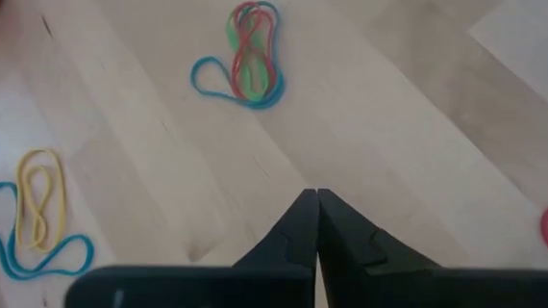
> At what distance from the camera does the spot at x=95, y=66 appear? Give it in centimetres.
26.4 cm, roughly.
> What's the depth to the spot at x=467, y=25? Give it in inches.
Roughly 7.8 in from the viewpoint.
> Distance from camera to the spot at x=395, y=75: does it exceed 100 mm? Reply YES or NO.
YES
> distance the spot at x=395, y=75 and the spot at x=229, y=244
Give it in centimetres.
It's about 15.6 cm.
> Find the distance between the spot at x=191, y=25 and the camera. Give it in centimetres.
Its depth is about 24.9 cm.
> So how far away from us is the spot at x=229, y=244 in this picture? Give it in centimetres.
Approximately 20.7 cm.
